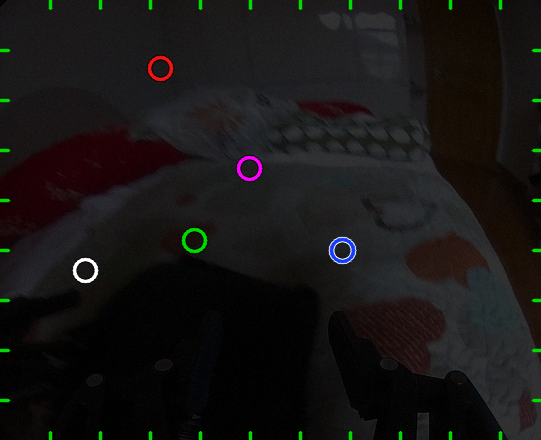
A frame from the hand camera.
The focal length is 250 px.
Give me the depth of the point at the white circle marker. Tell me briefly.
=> Roughly 31.5 centimeters.
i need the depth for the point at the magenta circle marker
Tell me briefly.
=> About 54.0 centimeters from the camera.
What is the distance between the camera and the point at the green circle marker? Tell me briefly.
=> 33.8 centimeters or so.
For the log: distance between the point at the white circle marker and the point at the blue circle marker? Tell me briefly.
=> 39.4 centimeters or so.
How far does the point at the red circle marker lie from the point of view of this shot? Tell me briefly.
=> 184.8 centimeters from the camera.
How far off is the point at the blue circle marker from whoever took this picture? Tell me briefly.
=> Estimated at 27.0 centimeters.
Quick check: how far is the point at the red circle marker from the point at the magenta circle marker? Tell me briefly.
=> roughly 213.5 centimeters
